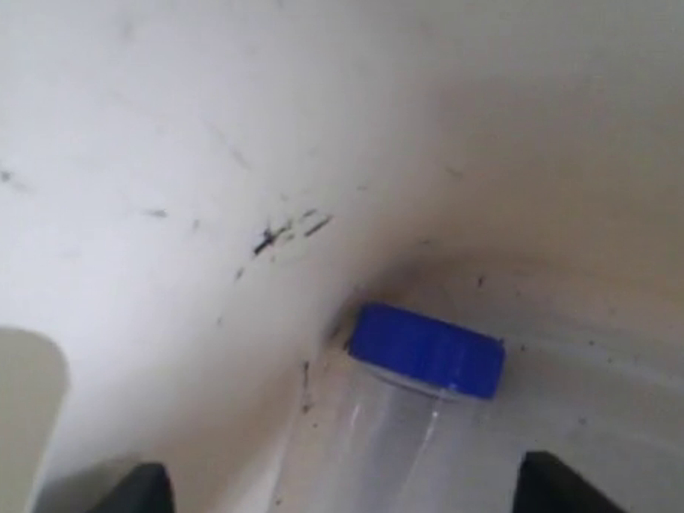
Input: Distance of the blue cap from the lens in centimeters? No need to be exact.
Output: Close to 15 cm.
Input: What's the end-to-end length of the blue cap in centimeters? No need to be exact.
Output: I'd put the blue cap at 3 cm.
